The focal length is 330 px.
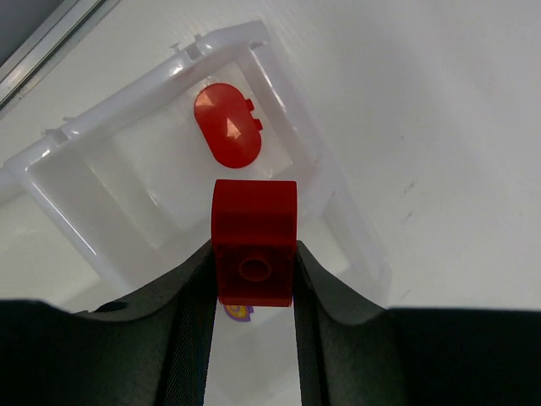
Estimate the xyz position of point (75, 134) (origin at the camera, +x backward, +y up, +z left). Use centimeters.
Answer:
(-18.5, 4.0, 10.9)

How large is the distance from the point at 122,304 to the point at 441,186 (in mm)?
319

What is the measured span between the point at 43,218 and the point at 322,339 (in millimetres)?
290

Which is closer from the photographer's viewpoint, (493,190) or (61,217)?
(61,217)

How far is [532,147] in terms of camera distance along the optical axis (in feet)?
1.064

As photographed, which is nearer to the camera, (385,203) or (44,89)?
(44,89)

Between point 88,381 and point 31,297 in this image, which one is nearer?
point 88,381

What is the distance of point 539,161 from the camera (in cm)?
32.9

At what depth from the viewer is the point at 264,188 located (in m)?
0.133

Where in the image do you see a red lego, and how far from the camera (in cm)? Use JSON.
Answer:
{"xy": [254, 241], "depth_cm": 12.6}

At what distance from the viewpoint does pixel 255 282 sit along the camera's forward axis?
5.24 inches

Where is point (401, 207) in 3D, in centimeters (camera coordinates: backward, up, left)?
(-32.0, -0.2, -12.9)

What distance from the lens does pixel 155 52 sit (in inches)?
9.94

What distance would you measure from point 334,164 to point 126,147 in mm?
173

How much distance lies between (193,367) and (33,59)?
0.888 feet

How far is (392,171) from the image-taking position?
1.011 ft

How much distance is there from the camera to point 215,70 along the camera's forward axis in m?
0.258

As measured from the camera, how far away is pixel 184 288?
0.089 metres
